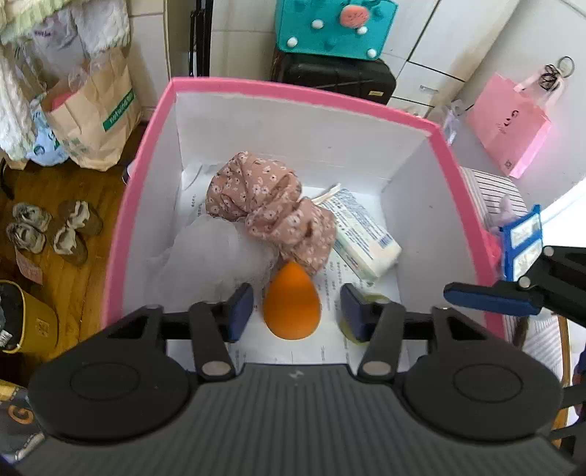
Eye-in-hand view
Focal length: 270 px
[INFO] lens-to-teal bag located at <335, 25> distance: 54.0 cm.
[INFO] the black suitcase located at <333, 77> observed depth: 64.6 cm.
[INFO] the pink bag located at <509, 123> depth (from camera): 66.8 cm.
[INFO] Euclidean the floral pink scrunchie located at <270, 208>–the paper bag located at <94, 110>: 77.7 cm.
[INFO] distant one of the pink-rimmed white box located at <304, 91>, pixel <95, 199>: Pixel <95, 199>.
